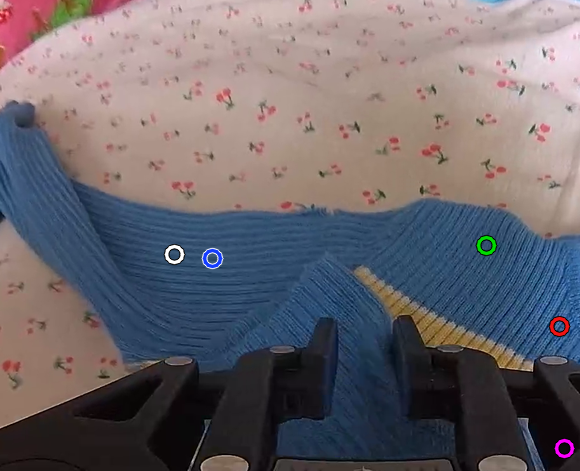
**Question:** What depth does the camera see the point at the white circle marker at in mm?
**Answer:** 238 mm

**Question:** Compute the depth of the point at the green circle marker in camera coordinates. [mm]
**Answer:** 195 mm

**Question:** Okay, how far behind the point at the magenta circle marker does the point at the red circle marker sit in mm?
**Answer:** 104 mm

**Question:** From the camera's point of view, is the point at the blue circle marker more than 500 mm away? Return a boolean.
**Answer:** false

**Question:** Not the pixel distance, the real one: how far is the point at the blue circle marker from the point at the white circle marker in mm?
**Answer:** 22 mm

